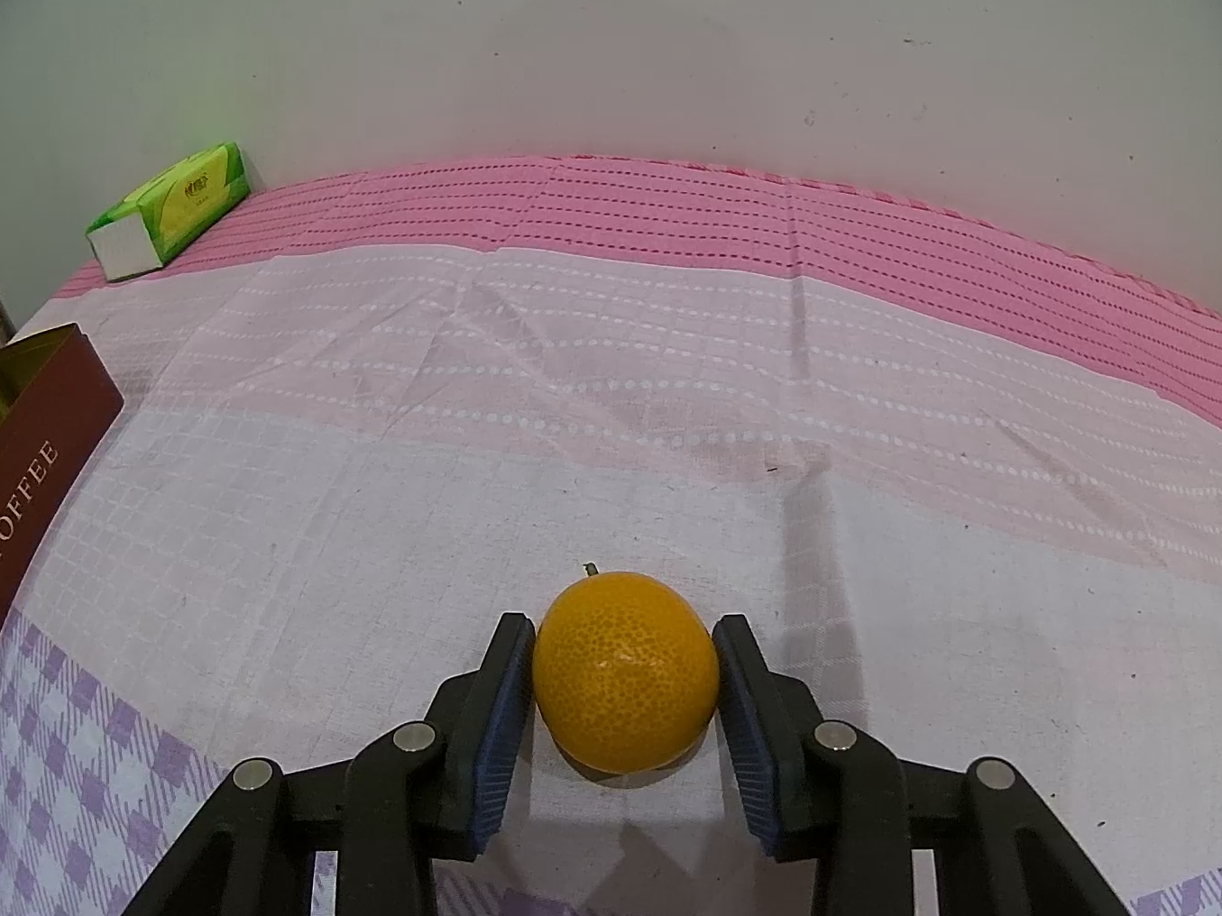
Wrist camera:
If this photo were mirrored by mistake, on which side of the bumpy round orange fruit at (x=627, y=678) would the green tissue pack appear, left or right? right
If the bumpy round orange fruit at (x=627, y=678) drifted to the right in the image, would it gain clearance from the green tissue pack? yes
